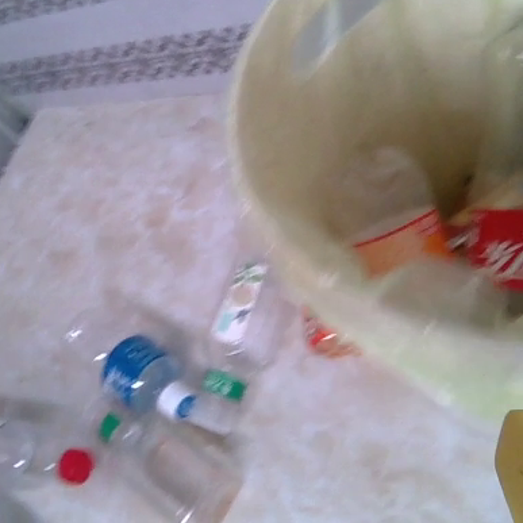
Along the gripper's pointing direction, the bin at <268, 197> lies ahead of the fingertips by 13.9 centimetres.
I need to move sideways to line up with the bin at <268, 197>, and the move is 1.4 centimetres to the right.
